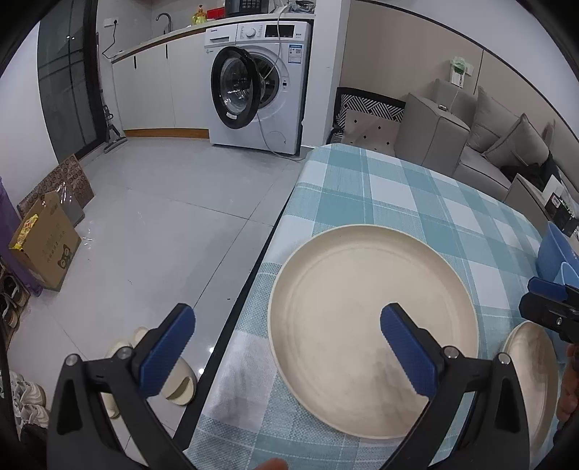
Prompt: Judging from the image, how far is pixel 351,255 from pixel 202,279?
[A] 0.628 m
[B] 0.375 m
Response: A

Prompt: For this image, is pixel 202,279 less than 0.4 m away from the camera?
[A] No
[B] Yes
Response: A

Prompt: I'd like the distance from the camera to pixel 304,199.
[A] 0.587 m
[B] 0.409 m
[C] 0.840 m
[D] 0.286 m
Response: D

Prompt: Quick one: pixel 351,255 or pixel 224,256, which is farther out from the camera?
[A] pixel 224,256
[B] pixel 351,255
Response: A

